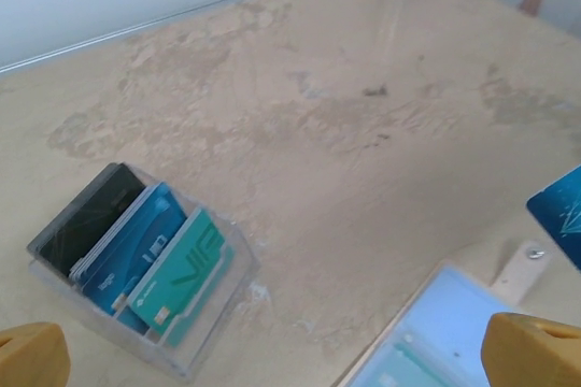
Prompt: If a scanner read the photo column by column starting from the right, which would it reach first: the blue card @ 576,209 or the teal credit card @ 174,291?
A. the teal credit card
B. the blue card
Response: B

Prompt: Starting at the blue card @ 576,209 in the picture, which horizontal direction leads toward the teal credit card @ 174,291, right or left?
A. right
B. left
Response: B

Prompt: Sorting items by how far they are from the camera, closest first, does the teal credit card @ 174,291 come after the blue card @ 576,209?
A. yes
B. no
Response: A

Prompt: With equal real widths, which would appear wider in the image: the blue card @ 576,209 or the teal credit card @ 174,291?
A. the blue card
B. the teal credit card
Response: A

